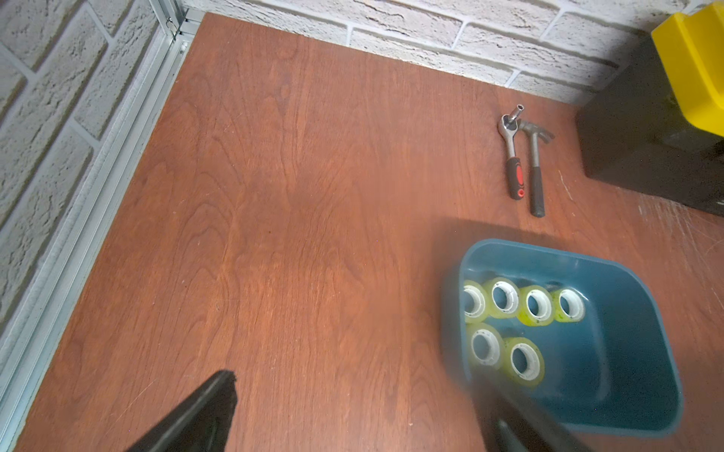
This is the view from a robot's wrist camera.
> What is the two-direction offset between the gripper axis and the teal storage box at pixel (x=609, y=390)? A rough figure will do.
Right 31 centimetres, then down 21 centimetres
> What's the distance from my viewpoint to the teal storage box? A rough figure will do.
~31 centimetres
